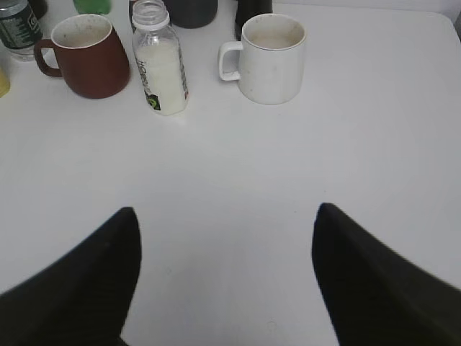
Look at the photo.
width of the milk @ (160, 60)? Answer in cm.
About 5.1 cm across.

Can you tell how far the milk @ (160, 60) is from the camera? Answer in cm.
The depth is 39.8 cm.

